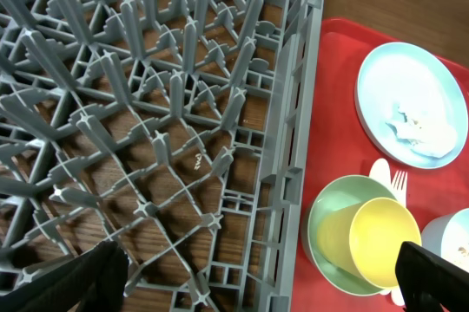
Should the TCP slide left or right to align with the grey rack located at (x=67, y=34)?
Left, as far as I can tell.

Advance the TCP 40 cm along its approach direction: would it remain short of the white plastic fork located at (x=399, y=185)? Answer yes or no.
No.

Find: distance between gripper tips and the pale green bowl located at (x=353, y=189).
Around 23.8 cm to the pale green bowl.

